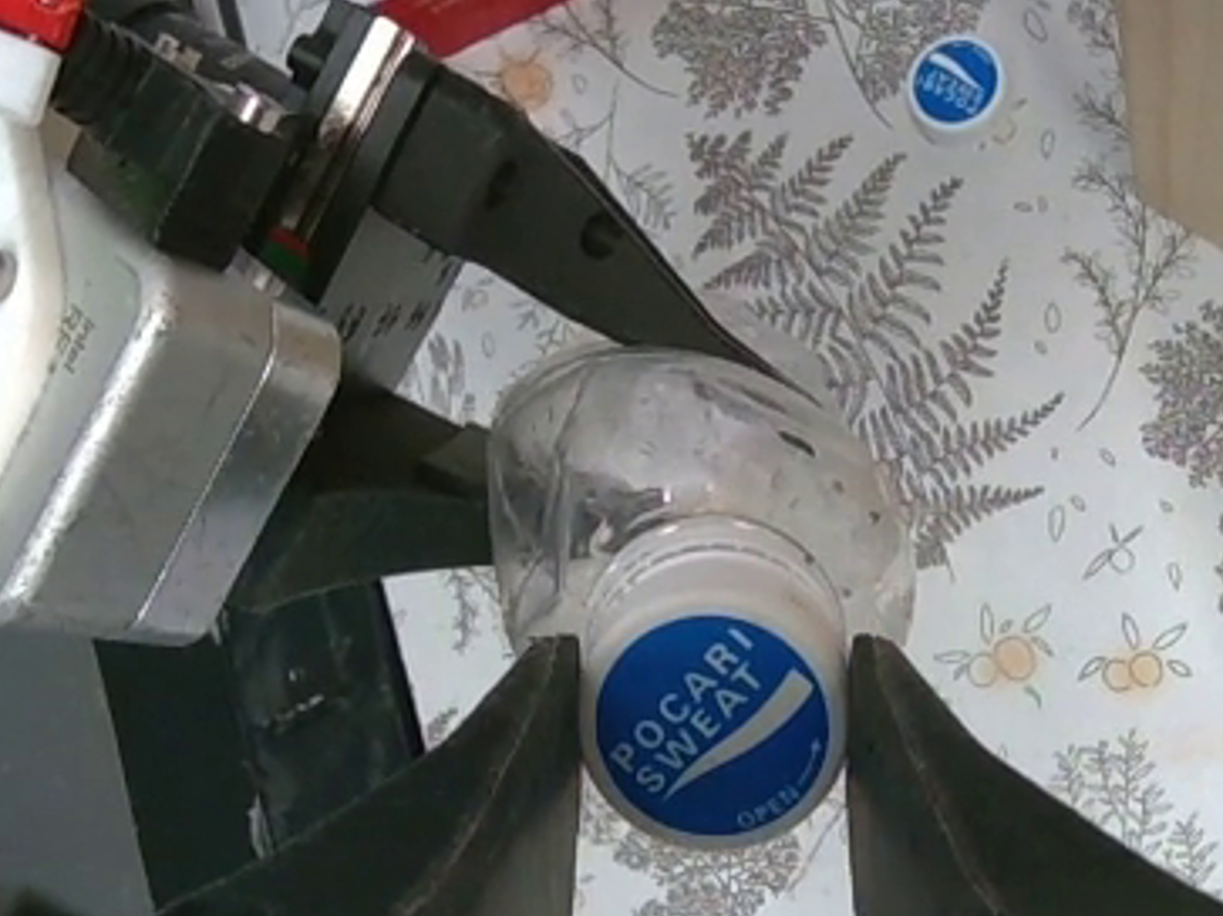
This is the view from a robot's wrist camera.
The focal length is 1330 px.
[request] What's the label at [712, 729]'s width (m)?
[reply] It's about 0.025m across.
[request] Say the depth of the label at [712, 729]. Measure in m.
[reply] 0.138m, roughly.
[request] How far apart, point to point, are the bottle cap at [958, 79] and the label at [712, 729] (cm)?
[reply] Approximately 29.2cm.
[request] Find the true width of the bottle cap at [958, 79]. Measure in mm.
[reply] Just about 27mm.
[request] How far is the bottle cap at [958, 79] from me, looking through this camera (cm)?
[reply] I'd estimate 38.2cm.
